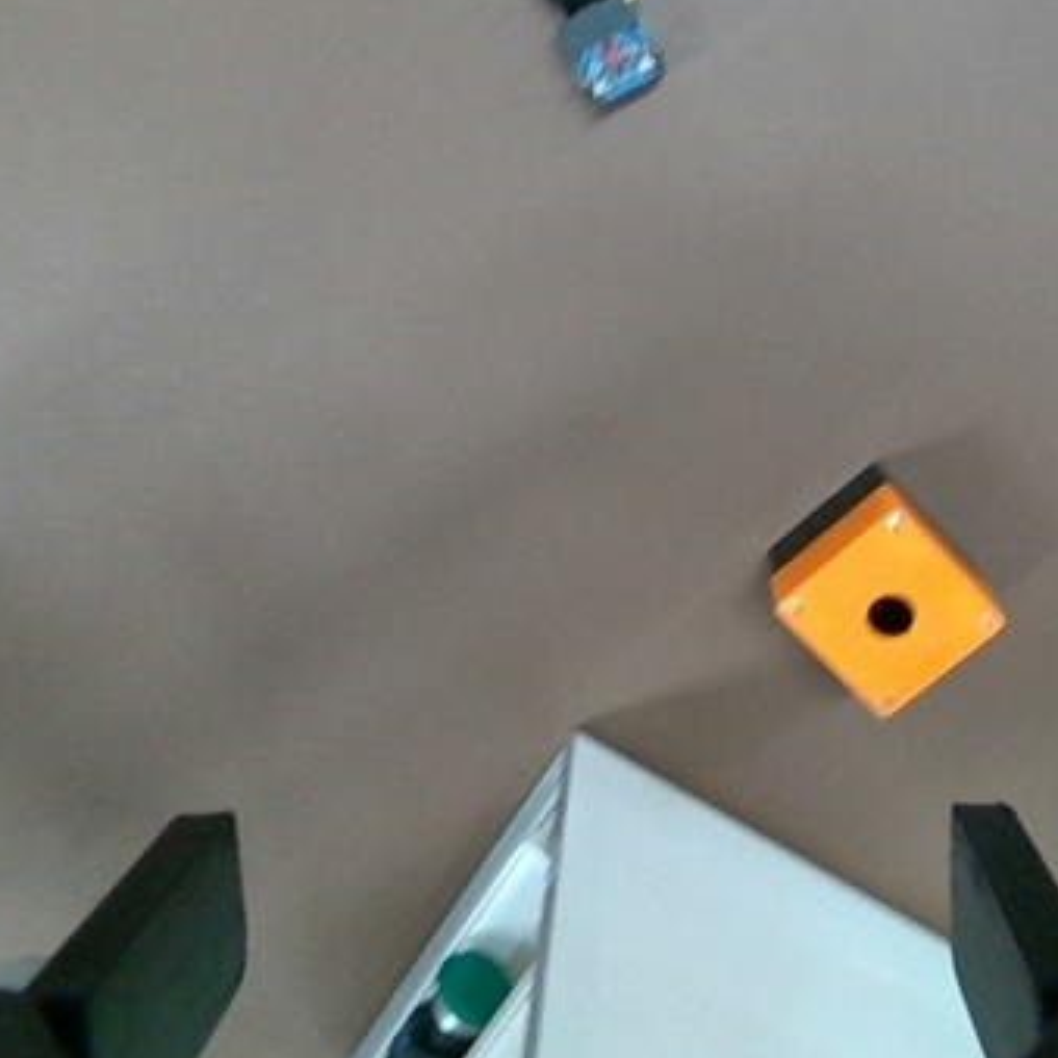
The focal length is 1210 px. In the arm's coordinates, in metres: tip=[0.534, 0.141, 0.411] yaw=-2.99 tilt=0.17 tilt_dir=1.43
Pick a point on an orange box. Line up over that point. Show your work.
Orange box: pixel (872, 591)
Going straight down, the gripper lands at: (685, 280)
Error right in the picture: about 0.084 m
Error up in the picture: about -0.128 m
Picture right, in the arm's axes = (cos(yaw), sin(yaw)) = (cos(-2.99), sin(-2.99)) = (-0.989, -0.151)
Picture up, in the arm's axes = (-sin(yaw), cos(yaw)) = (0.151, -0.989)
Move = error right * picture right + error up * picture up = 0.084 * (-0.989, -0.151) + (-0.128) * (0.151, -0.989) = (-0.102, 0.114) m
New position = tip + move = (0.534, 0.141) + (-0.102, 0.114) = (0.432, 0.255) m
Length of the move = sqrt((-0.102)^2 + 0.114^2) = 0.153 m
Lined up before the move (within 0.02 m)? 0.153 >= 0.02, so no
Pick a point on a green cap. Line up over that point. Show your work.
Green cap: pixel (469, 978)
Going straight down, the gripper lands at: (685, 280)
Error right in the picture: about -0.097 m
Error up in the picture: about -0.302 m
Picture right, in the arm's axes = (cos(yaw), sin(yaw)) = (cos(-2.99), sin(-2.99)) = (-0.989, -0.151)
Picture up, in the arm's axes = (-sin(yaw), cos(yaw)) = (0.151, -0.989)
Move = error right * picture right + error up * picture up = -0.097 * (-0.989, -0.151) + (-0.302) * (0.151, -0.989) = (0.050, 0.313) m
New position = tip + move = (0.534, 0.141) + (0.050, 0.313) = (0.584, 0.454) m
Length of the move = sqrt(0.050^2 + 0.313^2) = 0.317 m
Lined up before the move (within 0.02 m)? 0.317 >= 0.02, so no
